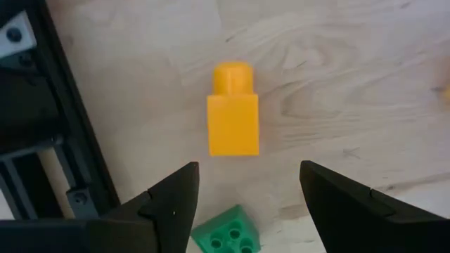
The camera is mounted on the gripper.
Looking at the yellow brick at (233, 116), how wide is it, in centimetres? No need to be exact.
3 centimetres.
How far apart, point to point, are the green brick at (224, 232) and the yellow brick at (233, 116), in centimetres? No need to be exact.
9 centimetres.
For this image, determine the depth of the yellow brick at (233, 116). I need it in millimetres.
144 millimetres.
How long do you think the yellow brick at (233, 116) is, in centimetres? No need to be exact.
6 centimetres.
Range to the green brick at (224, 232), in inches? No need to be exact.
7 inches.
